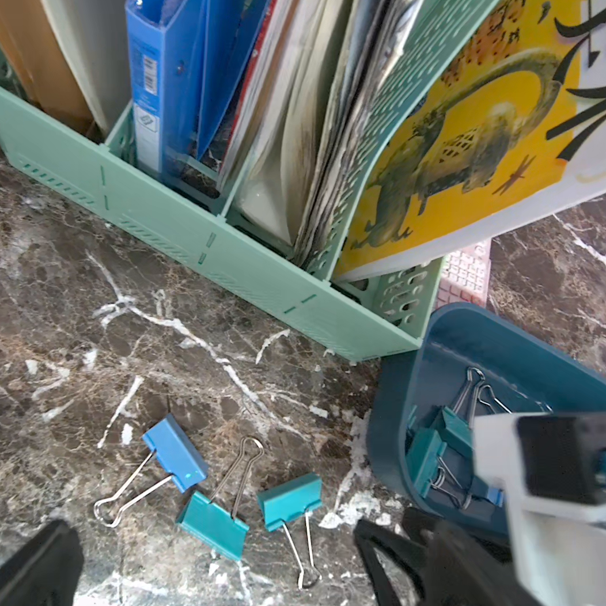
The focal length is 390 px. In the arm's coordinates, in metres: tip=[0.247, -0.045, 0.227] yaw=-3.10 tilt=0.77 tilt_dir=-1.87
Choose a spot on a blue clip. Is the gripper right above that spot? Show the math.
Blue clip: pixel (176, 453)
Where the gripper would land: (165, 463)
Offset right in the image ≈ 0.008 m
Offset up in the image ≈ 0.007 m
Image right, in the arm's axes = (cos(yaw), sin(yaw)) = (cos(-3.10), sin(-3.10)) = (-0.999, -0.042)
Image up, in the arm's axes = (-sin(yaw), cos(yaw)) = (0.042, -0.999)
Move = offset right · image right + offset up · image up = 0.008 · (-0.999, -0.042) + 0.007 · (0.042, -0.999) = (-0.008, -0.007) m
New position = tip + move = (0.247, -0.045) + (-0.008, -0.007) = (0.239, -0.052) m
Distance to move = √((-0.008)² + (-0.007)²) = 0.011 m
Lined up (within 0.02 m)? 0.011 < 0.02, so yes
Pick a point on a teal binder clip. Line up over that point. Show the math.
Teal binder clip: pixel (214, 525)
Where the gripper would land: (165, 463)
Offset right in the image ≈ 0.037 m
Offset up in the image ≈ -0.042 m
Image right, in the arm's axes = (cos(yaw), sin(yaw)) = (cos(-3.10), sin(-3.10)) = (-0.999, -0.042)
Image up, in the arm's axes = (-sin(yaw), cos(yaw)) = (0.042, -0.999)
Move = offset right · image right + offset up · image up = 0.037 · (-0.999, -0.042) + (-0.042) · (0.042, -0.999) = (-0.039, 0.040) m
New position = tip + move = (0.247, -0.045) + (-0.039, 0.040) = (0.208, -0.005) m
Distance to move = √((-0.039)² + 0.040²) = 0.056 m
Lined up before the move (within 0.02 m)? 0.056 ≥ 0.02, so no
